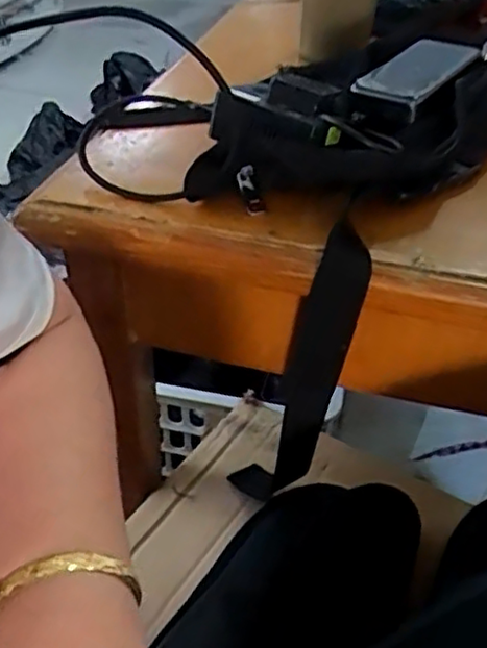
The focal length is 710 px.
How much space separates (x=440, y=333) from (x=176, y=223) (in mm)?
175

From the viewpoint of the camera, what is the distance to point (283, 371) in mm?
497

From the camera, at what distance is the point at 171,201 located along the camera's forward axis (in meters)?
0.448

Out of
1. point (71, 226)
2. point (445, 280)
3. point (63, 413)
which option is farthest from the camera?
point (71, 226)

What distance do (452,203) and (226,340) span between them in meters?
0.176

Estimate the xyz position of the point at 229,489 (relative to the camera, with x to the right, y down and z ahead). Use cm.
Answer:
(-1.2, 14.8, 63.3)

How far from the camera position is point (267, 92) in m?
0.472

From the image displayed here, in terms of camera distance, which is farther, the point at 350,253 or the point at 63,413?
the point at 350,253

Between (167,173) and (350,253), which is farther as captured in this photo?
(167,173)

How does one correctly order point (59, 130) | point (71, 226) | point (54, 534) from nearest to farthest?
point (54, 534) → point (71, 226) → point (59, 130)

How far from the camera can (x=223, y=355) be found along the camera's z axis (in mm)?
508

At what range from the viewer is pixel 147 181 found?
0.475 metres

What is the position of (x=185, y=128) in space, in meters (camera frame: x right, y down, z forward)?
(-0.044, -0.148, 0.535)

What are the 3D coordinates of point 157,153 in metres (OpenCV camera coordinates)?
(-0.062, -0.123, 0.513)

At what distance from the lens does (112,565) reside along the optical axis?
0.282 metres

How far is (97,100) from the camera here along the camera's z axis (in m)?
1.900

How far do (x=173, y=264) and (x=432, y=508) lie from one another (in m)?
0.326

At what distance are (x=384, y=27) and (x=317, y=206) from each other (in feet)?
1.282

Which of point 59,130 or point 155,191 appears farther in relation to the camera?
point 59,130

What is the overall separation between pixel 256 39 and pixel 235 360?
0.488m

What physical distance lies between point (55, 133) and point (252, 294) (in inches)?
48.28

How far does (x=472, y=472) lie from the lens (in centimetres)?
90.9

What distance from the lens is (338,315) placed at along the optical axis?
42.5 cm
